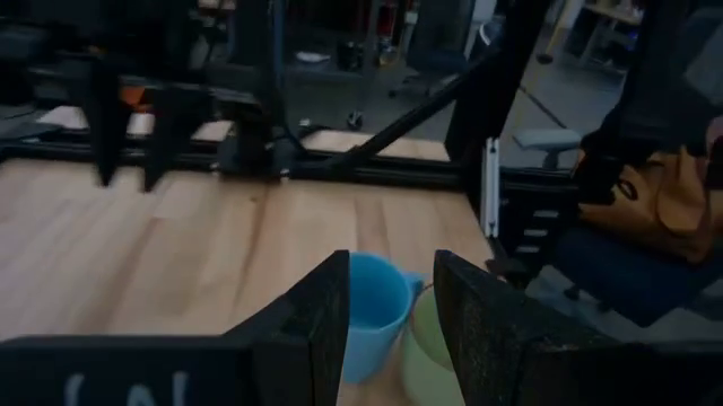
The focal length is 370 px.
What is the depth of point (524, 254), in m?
0.727
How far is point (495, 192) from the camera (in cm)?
57.6
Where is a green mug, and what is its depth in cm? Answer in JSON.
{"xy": [427, 371], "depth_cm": 28.0}
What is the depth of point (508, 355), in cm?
6.5
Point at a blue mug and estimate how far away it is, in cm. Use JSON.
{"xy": [385, 288], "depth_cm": 35.4}
